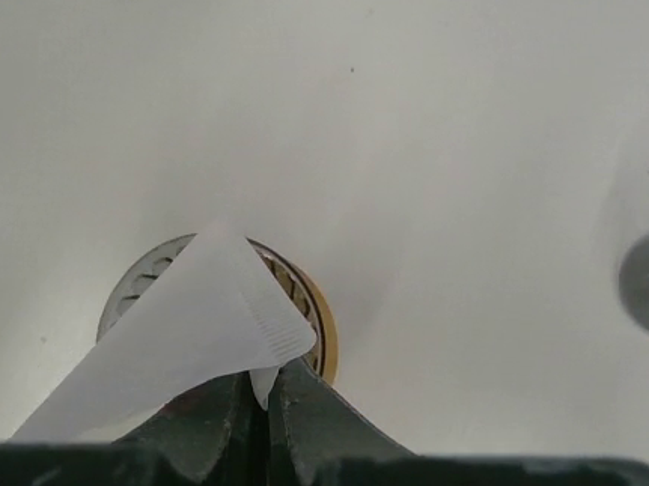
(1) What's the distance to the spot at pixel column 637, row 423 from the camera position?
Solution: about 17.9 inches
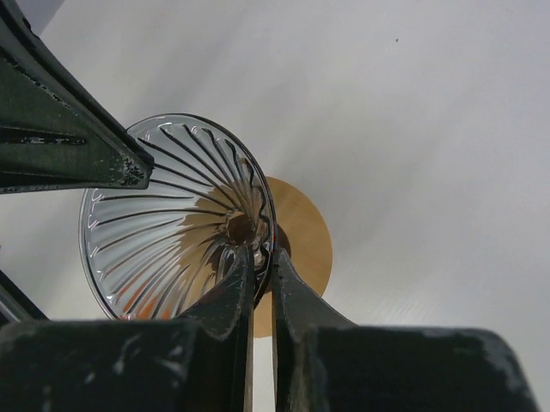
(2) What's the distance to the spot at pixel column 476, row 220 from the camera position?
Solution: about 14.0 inches
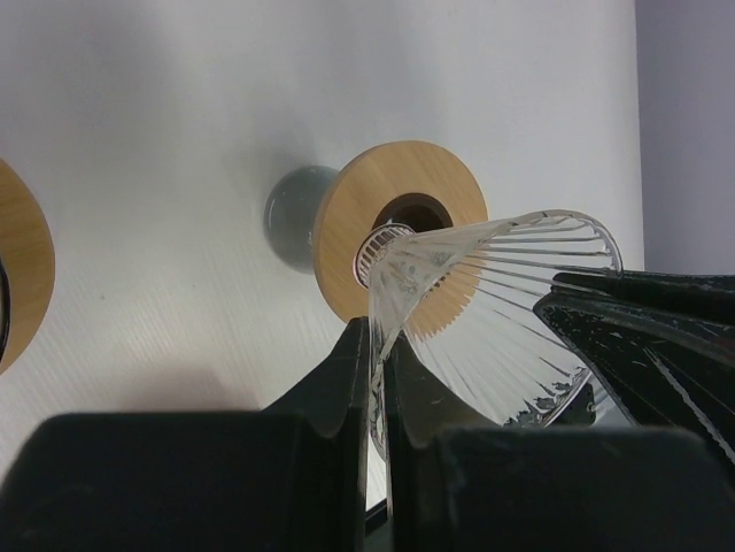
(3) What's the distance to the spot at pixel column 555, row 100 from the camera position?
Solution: about 19.6 inches
